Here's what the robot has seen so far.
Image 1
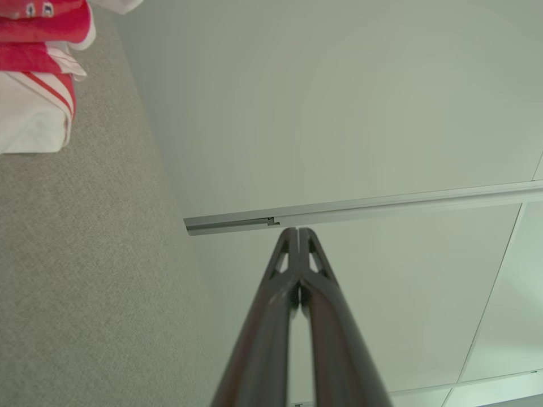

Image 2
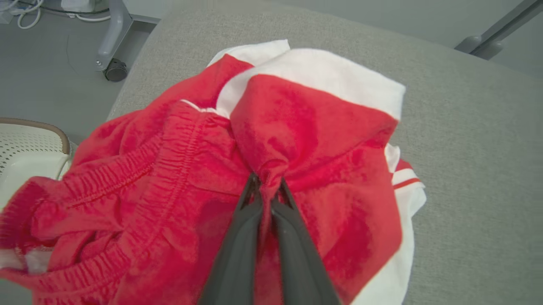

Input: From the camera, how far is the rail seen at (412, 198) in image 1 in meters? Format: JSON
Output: {"answer_m": 0.746}
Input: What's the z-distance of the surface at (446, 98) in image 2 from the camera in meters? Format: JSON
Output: {"answer_m": 0.252}
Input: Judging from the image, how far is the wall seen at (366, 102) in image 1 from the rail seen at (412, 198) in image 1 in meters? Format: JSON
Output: {"answer_m": 0.308}
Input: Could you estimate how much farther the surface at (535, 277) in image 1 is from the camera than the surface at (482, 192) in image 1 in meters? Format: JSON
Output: {"answer_m": 0.166}
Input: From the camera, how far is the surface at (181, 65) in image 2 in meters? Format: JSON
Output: {"answer_m": 0.218}
